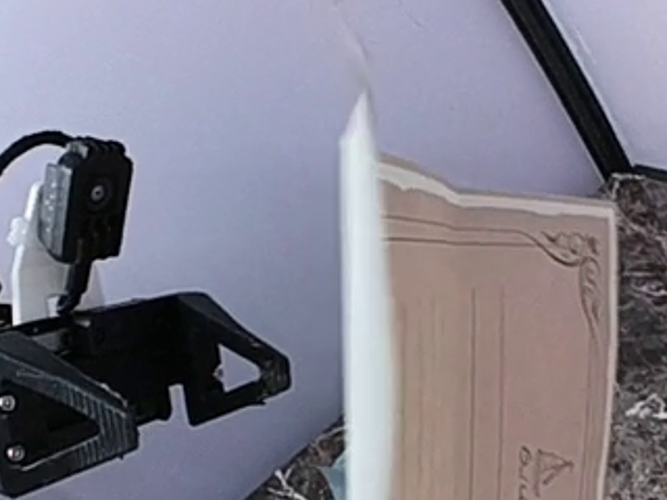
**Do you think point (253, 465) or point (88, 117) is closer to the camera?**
point (88, 117)

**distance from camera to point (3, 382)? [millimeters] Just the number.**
255

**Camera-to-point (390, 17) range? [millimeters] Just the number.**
720

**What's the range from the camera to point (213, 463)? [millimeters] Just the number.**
755

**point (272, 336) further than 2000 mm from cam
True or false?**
false

